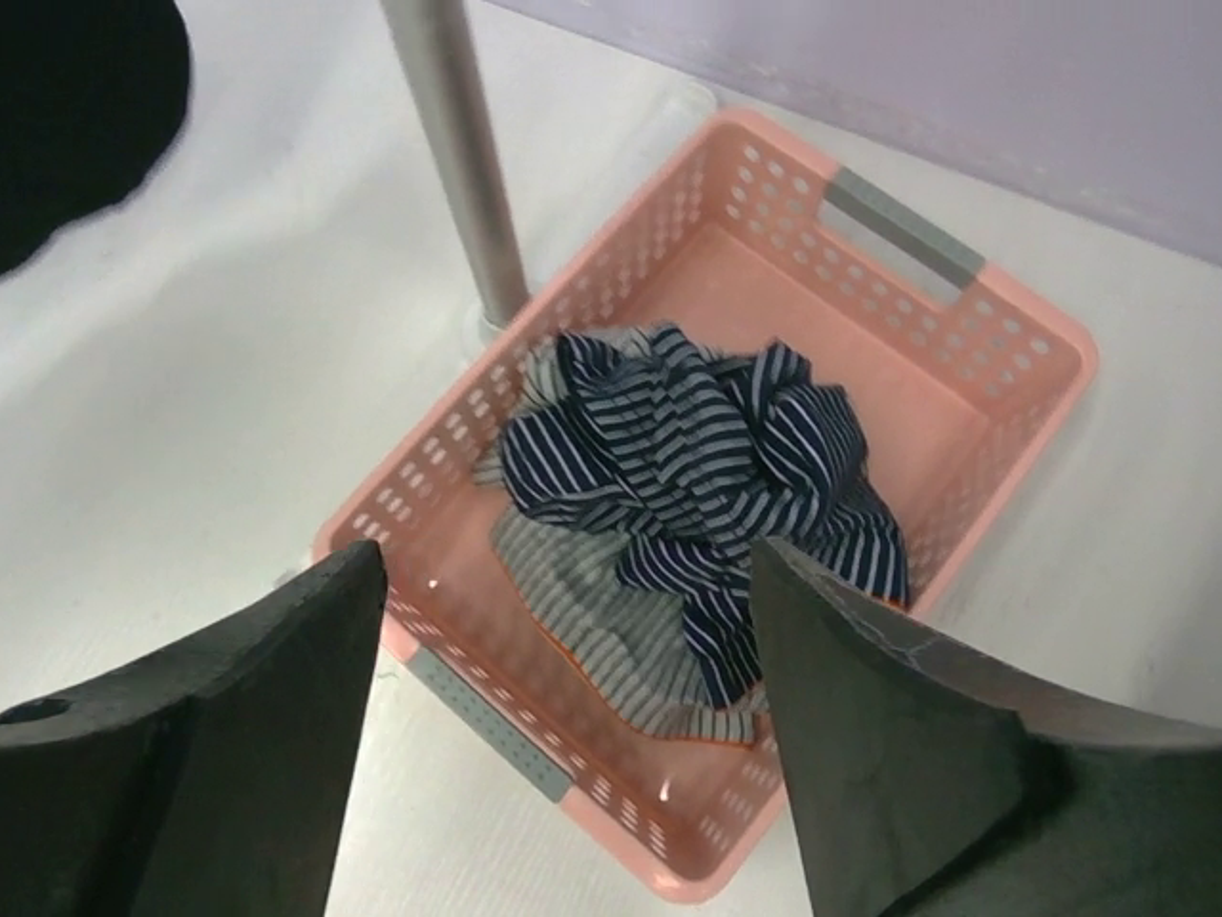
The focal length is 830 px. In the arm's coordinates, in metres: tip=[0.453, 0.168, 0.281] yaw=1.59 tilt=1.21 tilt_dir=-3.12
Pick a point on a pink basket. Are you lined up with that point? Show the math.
Pink basket: at (720, 256)
Spot straight below the gripper: (578, 667)
Offset right in the picture ≈ 0.081 m
Offset up in the picture ≈ 0.224 m
Picture right, in the arm's axes = (cos(yaw), sin(yaw)) = (cos(1.59), sin(1.59)) = (-0.019, 1.000)
Picture up, in the arm's axes = (-sin(yaw), cos(yaw)) = (-1.000, -0.019)
Move = offset right × picture right + offset up × picture up = 0.081 × (-0.019, 1.000) + 0.224 × (-1.000, -0.019) = (-0.226, 0.077) m
New position = tip + move = (0.453, 0.168) + (-0.226, 0.077) = (0.227, 0.245) m
Distance to move = √((-0.226)² + 0.077²) = 0.239 m
Lined up (within 0.02 m)? 0.239 ≥ 0.02, so no
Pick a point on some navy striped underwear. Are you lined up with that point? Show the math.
Navy striped underwear: at (680, 447)
Spot straight below the gripper: (578, 667)
Offset right in the picture ≈ 0.040 m
Offset up in the picture ≈ 0.073 m
Picture right, in the arm's axes = (cos(yaw), sin(yaw)) = (cos(1.59), sin(1.59)) = (-0.019, 1.000)
Picture up, in the arm's axes = (-sin(yaw), cos(yaw)) = (-1.000, -0.019)
Move = offset right × picture right + offset up × picture up = 0.040 × (-0.019, 1.000) + 0.073 × (-1.000, -0.019) = (-0.074, 0.039) m
New position = tip + move = (0.453, 0.168) + (-0.074, 0.039) = (0.379, 0.207) m
Distance to move = √((-0.074)² + 0.039²) = 0.084 m
Lined up (within 0.02 m)? 0.084 ≥ 0.02, so no
